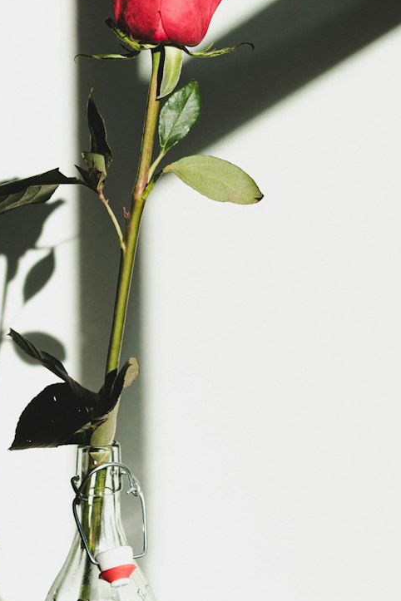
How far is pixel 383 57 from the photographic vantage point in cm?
111

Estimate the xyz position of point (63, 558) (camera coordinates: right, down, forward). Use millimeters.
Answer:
(-150, 283, 1197)

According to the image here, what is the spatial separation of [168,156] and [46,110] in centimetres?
15

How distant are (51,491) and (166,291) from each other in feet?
0.85

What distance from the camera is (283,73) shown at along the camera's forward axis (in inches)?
44.5

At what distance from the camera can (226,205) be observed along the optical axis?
3.73ft

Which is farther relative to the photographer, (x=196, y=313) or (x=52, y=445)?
(x=196, y=313)

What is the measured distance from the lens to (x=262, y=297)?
1146mm

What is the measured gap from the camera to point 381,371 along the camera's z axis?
44.2 inches

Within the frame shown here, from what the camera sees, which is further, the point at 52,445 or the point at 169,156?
the point at 169,156

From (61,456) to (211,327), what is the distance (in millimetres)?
220

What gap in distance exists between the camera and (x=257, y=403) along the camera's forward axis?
1.15 meters

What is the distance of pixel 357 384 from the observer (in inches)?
44.5

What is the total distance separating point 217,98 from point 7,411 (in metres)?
0.42

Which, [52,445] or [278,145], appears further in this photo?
[278,145]

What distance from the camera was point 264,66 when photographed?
3.73 ft

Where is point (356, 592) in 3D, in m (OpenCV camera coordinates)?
(0.16, 0.30, 1.14)

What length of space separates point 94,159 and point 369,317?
0.38 metres

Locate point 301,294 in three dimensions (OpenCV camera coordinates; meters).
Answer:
(0.11, -0.01, 1.14)

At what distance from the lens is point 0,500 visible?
1220 mm

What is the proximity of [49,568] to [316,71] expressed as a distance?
0.61 metres
